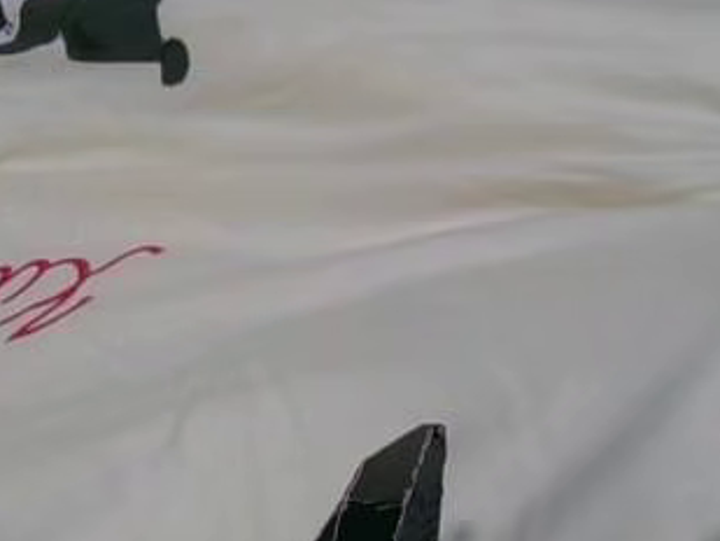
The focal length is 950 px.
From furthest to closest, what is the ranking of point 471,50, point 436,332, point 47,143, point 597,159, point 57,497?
point 47,143 → point 471,50 → point 597,159 → point 436,332 → point 57,497

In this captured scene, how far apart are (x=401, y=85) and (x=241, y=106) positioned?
0.204ft

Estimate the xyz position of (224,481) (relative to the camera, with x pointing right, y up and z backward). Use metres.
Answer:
(-0.022, -0.035, -0.155)

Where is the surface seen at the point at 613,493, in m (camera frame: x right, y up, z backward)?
(0.042, -0.037, -0.150)

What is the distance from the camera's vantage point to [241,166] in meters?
0.29

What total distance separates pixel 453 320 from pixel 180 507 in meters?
0.06

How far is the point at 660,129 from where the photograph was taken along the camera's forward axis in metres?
0.23

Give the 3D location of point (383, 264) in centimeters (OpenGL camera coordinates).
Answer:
(0.6, 0.1, -21.1)

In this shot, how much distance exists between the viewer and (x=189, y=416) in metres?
0.17

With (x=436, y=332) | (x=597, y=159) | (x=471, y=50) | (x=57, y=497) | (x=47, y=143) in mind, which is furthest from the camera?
(x=47, y=143)

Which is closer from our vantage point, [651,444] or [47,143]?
[651,444]

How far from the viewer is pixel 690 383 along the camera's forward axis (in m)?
0.16

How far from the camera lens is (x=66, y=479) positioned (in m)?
0.16

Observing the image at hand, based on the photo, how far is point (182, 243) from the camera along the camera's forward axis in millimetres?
266

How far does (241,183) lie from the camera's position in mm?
285

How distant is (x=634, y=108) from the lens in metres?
0.24

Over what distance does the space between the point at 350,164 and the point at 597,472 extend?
140 mm

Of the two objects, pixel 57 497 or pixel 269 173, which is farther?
pixel 269 173

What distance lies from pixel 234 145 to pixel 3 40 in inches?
6.94

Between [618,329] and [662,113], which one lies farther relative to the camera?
[662,113]

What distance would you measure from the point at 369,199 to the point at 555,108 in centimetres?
5.5

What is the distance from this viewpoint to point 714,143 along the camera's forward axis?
22.6 cm

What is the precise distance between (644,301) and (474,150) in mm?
84
